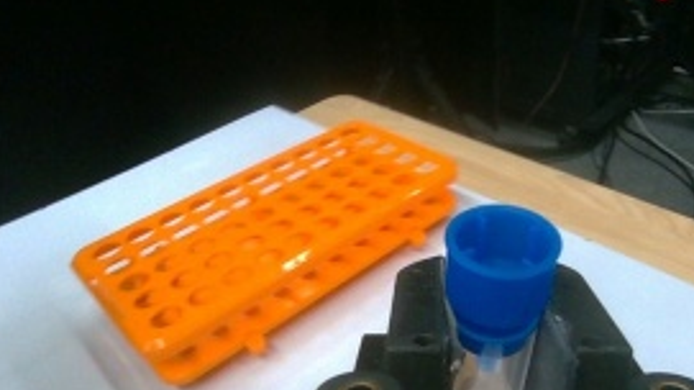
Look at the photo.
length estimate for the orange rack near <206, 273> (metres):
0.24
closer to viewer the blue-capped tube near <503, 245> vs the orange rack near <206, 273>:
blue-capped tube
